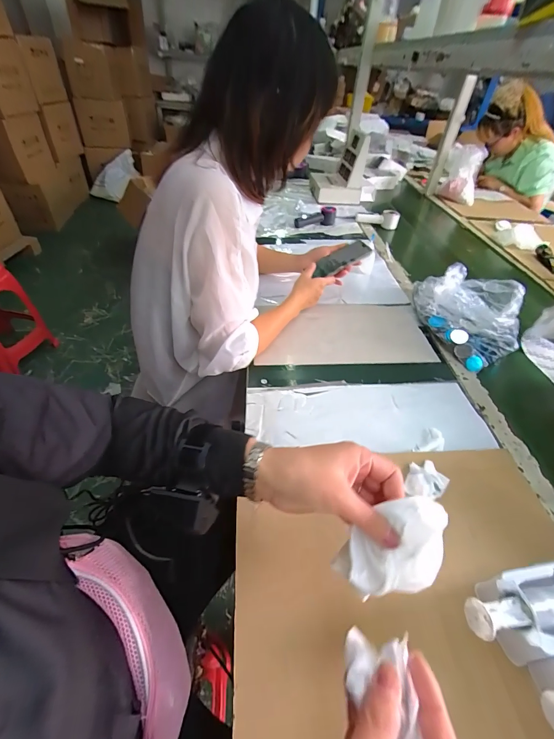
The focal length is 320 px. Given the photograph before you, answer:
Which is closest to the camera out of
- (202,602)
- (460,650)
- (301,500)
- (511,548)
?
(301,500)

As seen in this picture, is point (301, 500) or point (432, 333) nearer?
point (301, 500)

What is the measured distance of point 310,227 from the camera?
118.9 centimetres

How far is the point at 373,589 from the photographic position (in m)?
0.265

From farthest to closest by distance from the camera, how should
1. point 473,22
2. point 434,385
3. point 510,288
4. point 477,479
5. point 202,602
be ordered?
point 473,22
point 510,288
point 434,385
point 202,602
point 477,479

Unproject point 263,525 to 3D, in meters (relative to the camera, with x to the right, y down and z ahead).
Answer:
(-0.017, 0.191, 0.397)

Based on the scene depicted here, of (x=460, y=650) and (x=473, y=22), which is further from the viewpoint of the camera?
(x=473, y=22)

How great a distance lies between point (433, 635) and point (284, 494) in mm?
222

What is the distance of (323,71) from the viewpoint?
1.603 feet

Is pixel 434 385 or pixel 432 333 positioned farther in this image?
pixel 432 333

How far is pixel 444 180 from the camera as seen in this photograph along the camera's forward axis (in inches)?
63.60

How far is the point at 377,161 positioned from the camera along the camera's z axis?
1.721m

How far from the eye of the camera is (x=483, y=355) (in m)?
0.650

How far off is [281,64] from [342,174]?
3.166 ft

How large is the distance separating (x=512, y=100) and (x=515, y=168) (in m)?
0.297

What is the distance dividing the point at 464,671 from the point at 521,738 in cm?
5.2

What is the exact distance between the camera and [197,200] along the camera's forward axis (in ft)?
1.511

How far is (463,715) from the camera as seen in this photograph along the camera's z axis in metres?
0.287

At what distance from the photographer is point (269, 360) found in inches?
25.08

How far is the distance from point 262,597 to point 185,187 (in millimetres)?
555

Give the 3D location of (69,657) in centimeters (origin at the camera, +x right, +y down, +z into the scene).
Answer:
(-12.1, 16.8, 19.0)

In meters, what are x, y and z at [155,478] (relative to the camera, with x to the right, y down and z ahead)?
(-0.122, 0.110, 0.327)

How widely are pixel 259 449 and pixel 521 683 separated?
337mm
